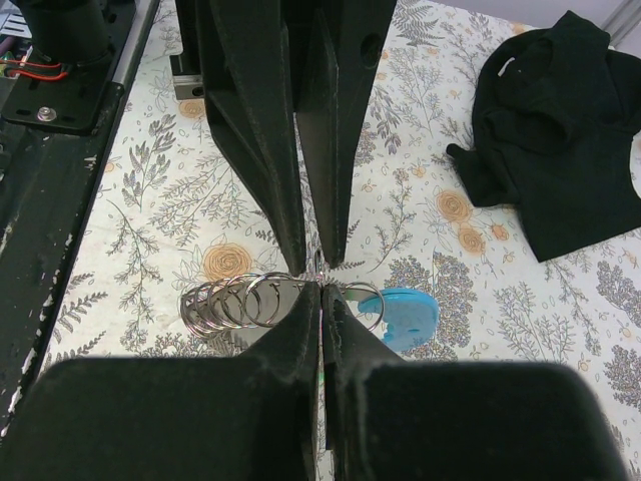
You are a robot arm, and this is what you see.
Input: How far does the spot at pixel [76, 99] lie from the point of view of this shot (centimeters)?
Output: 35.0
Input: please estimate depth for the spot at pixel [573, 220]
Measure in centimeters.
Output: 41.9
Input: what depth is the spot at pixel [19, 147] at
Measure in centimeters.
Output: 32.3
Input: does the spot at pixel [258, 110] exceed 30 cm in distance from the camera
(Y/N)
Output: N
